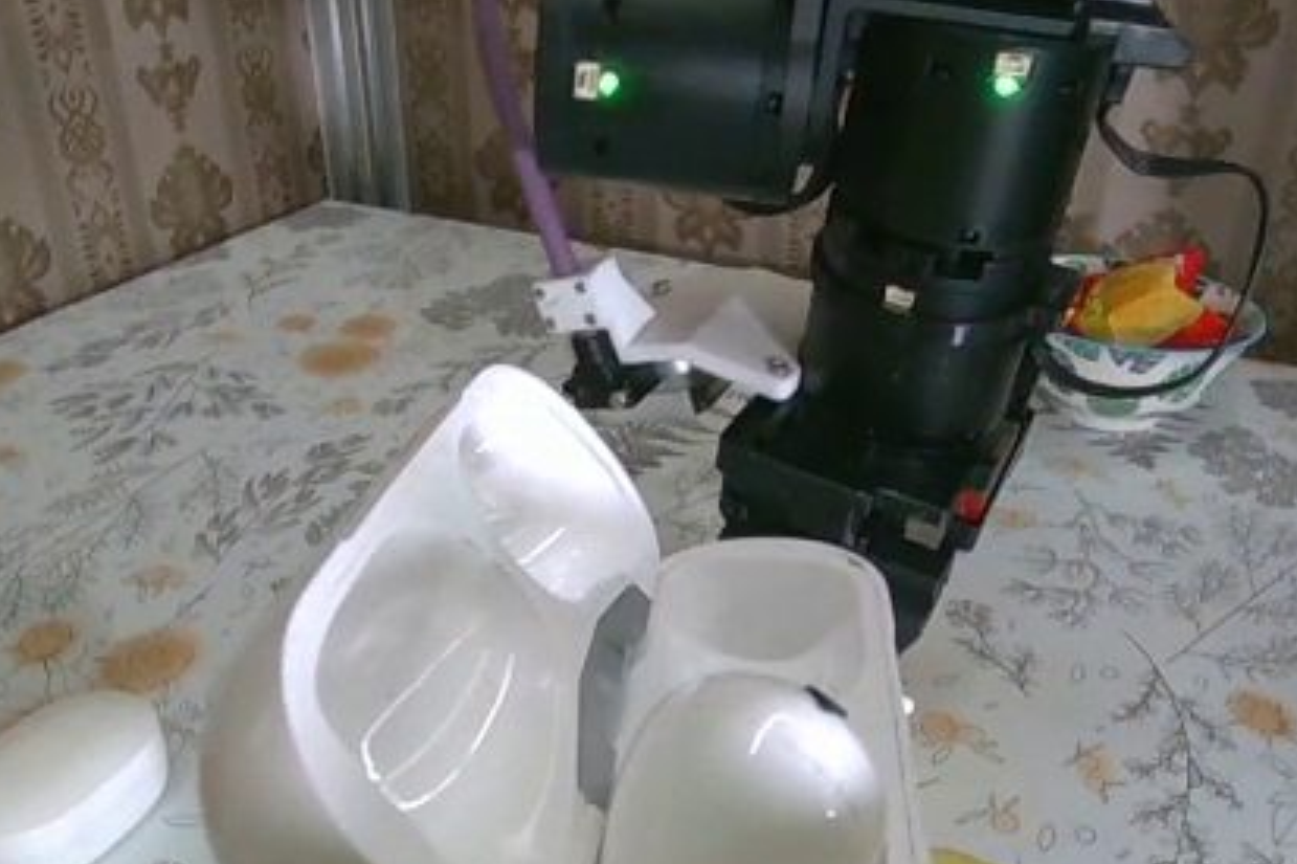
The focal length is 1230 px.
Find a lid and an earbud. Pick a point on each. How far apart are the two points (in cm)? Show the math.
Lid: at (397, 815), depth ≈ 6.3 cm
Earbud: at (745, 815), depth ≈ 6.9 cm
Offset across the image ≈ 1.8 cm
Depth offset = 6.9 - 6.3 = 0.6 cm
Straight-line distance = sqrt(offset across the image^2 + depth offset^2) = sqrt(1.8^2 + 0.6^2) = 1.9 cm
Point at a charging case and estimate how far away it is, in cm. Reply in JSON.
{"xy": [425, 721], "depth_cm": 7.1}
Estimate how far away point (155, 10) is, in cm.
68.8
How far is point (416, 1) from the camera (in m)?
0.808
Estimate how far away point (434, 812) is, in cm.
6.7
